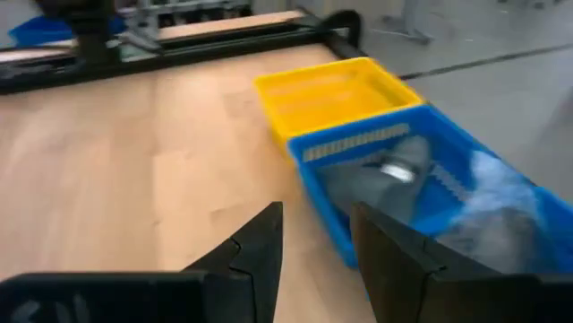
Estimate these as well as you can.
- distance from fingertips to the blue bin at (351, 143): 17 centimetres
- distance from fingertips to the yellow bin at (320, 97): 28 centimetres
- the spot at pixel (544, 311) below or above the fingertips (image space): below
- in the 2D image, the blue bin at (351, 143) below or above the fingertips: above
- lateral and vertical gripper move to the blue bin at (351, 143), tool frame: right: 5 centimetres; down: 2 centimetres
